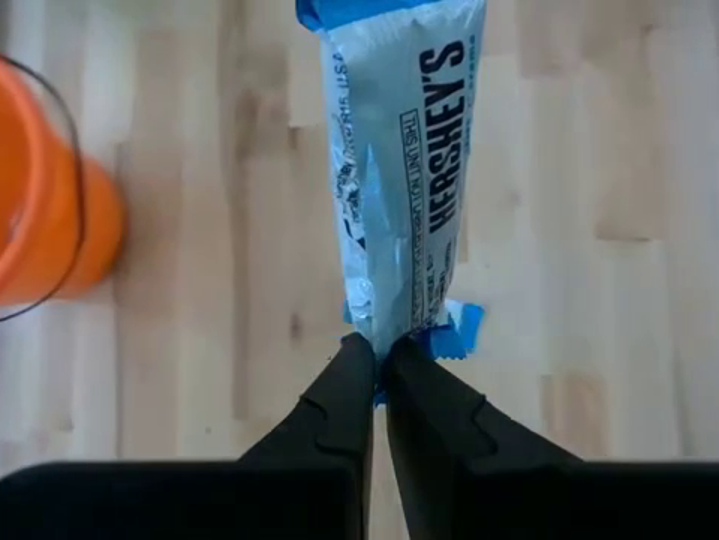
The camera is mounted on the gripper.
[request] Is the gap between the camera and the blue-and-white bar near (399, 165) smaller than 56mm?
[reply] No
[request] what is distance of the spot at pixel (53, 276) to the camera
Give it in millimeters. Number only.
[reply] 278
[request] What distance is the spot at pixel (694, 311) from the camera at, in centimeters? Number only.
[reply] 33.3
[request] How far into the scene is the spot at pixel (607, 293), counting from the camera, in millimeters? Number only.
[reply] 340
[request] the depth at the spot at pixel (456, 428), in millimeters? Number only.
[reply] 67
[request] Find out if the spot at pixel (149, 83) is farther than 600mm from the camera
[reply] No
